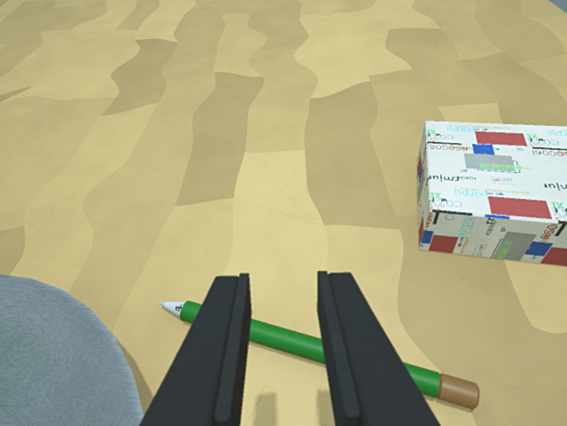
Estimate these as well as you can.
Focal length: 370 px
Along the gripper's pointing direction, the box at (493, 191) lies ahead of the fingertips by 89 mm.
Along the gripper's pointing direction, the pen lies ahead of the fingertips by 45 mm.
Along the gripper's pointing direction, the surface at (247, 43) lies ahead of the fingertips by 352 mm.
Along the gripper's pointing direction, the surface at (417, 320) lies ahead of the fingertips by 61 mm.
